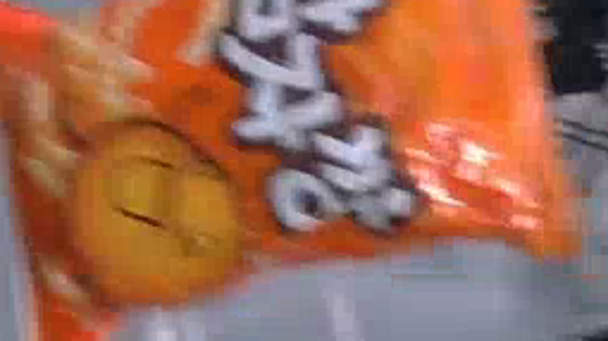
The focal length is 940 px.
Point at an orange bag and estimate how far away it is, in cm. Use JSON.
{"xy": [327, 91], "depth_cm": 34.4}
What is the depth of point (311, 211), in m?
0.34
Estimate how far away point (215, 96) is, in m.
0.35
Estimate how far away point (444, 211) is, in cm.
33.3
